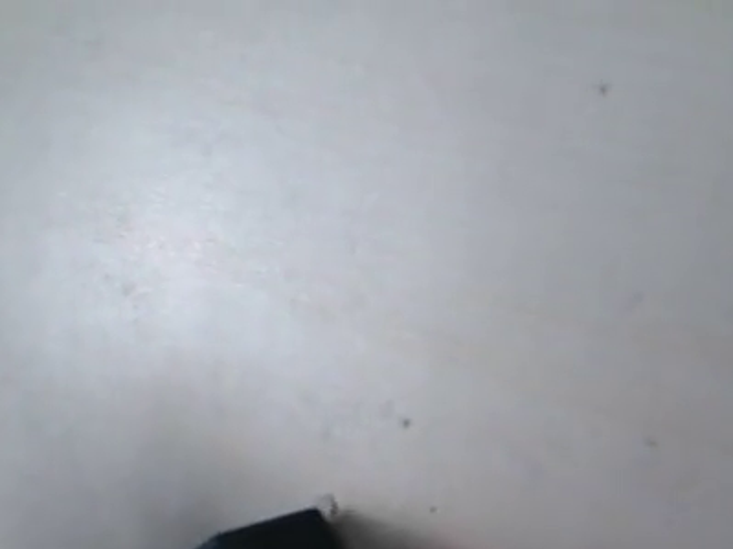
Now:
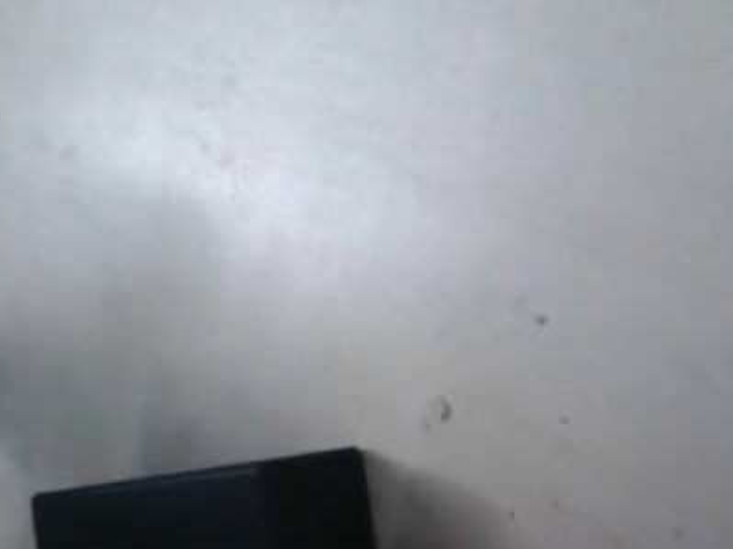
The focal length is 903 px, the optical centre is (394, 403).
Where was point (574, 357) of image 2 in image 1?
[439, 453]
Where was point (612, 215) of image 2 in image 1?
[457, 329]
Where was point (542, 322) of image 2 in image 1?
[410, 423]
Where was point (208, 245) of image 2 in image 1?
[117, 366]
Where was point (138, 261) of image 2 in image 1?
[55, 383]
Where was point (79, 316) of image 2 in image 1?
[5, 437]
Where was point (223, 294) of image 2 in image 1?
[134, 410]
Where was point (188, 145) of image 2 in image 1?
[91, 277]
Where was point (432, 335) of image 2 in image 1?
[319, 439]
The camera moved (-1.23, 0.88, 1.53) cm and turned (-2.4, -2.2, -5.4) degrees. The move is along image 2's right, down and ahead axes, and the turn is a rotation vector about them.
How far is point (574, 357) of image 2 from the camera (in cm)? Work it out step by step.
Match in image 1: (439, 453)
Lens distortion: small
With the camera's turn undone = (439, 453) rotated by (2.4, 2.2, 5.4) degrees = (471, 421)
Parallax in x = 471 - 574 = -103 px
Pixels from centre = 471 - 394 = 77 px
Depth = (focal length * move right - pixels from centre * move ahead) / parallax = (903 * (-1.23) - 77 * 1.53) / (-103) = (-1110.69 - 117.81) / (-103) = -1228.5 / (-103) = 11.9 cm
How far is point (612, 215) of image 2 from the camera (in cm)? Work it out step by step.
Match in image 1: (457, 329)
Lens distortion: small
With the camera's turn undone = (457, 329) rotated by (2.4, 2.2, 5.4) degrees = (501, 298)
Parallax in x = 501 - 612 = -111 px
Pixels from centre = 501 - 394 = 107 px
Depth = (focal length * move right - pixels from centre * move ahead) / parallax = (903 * (-1.23) - 107 * 1.53) / (-111) = (-1110.69 - 163.71) / (-111) = -1274.4 / (-111) = 11.5 cm
